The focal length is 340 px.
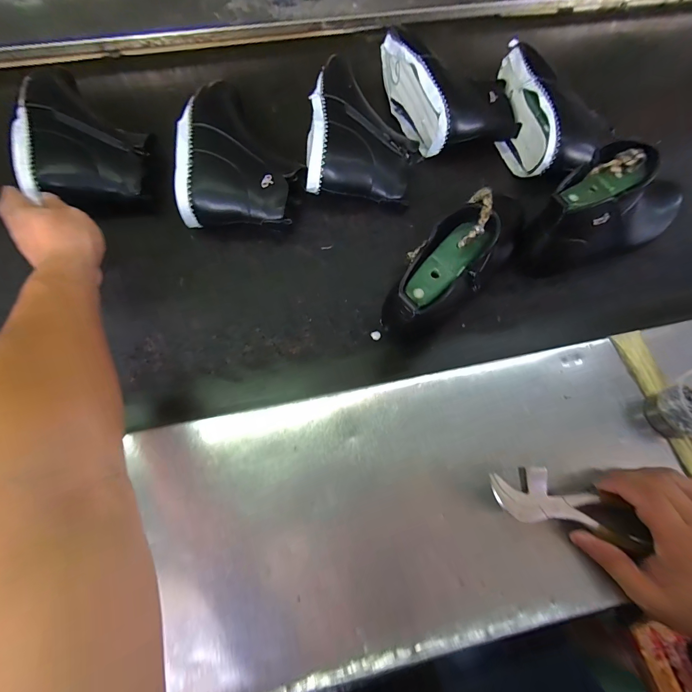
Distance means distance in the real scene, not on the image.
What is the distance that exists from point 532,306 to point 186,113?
51.3cm

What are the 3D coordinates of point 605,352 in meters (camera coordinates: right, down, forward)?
(0.285, 0.007, 0.370)

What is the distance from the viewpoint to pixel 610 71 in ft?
2.191

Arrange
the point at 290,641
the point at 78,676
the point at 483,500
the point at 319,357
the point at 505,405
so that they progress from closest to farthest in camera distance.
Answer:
1. the point at 78,676
2. the point at 290,641
3. the point at 483,500
4. the point at 505,405
5. the point at 319,357

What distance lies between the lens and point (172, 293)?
1.442 ft

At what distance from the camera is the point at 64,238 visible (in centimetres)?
33.4

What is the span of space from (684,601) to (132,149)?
2.445 feet

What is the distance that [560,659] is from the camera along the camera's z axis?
1.293 ft

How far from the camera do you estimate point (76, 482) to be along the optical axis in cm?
19.2

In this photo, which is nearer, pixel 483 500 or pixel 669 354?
pixel 483 500

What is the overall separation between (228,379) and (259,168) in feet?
0.897

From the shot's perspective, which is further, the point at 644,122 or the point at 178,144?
the point at 644,122

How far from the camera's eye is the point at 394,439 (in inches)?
13.04

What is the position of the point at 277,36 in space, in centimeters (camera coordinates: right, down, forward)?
(-12.6, -56.9, 62.0)

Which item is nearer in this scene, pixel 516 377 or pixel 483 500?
pixel 483 500

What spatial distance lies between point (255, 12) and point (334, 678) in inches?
37.25

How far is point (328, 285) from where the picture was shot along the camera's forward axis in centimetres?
44.5

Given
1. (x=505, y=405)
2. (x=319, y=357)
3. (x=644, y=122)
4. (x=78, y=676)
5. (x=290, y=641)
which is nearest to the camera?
(x=78, y=676)

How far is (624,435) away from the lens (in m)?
0.340

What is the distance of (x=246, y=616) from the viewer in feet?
0.913

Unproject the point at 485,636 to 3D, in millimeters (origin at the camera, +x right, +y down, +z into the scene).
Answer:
(112, 234, 272)

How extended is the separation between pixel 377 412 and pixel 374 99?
707 mm

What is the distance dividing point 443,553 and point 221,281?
397 mm
